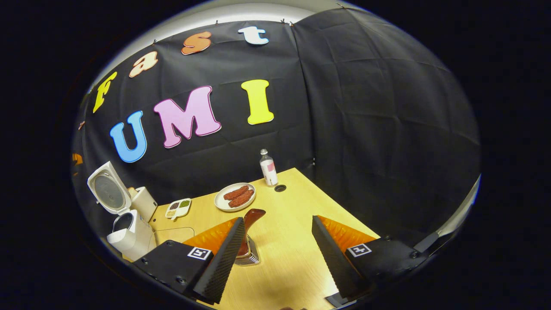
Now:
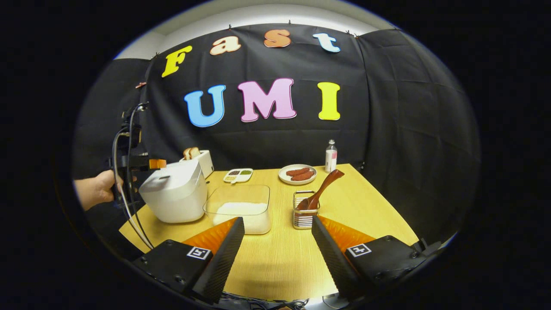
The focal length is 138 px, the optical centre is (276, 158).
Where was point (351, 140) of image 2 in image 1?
[292, 139]
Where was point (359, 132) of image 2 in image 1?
[300, 129]
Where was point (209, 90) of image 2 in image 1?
[128, 120]
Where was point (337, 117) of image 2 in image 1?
[270, 117]
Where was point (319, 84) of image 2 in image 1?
[243, 84]
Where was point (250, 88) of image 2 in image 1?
[166, 107]
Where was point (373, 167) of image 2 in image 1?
[326, 163]
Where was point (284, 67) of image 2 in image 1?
[201, 74]
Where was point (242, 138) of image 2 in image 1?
[171, 166]
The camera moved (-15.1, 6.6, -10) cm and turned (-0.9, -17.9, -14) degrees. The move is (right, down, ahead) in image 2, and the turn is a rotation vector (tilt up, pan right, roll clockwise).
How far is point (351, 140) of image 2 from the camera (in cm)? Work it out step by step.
Match in image 1: (292, 139)
Lens distortion: too large to triangulate
Estimated depth ≈ 91.5 cm
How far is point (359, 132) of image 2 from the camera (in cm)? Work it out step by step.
Match in image 1: (300, 129)
Lens distortion: too large to triangulate
Estimated depth ≈ 89.5 cm
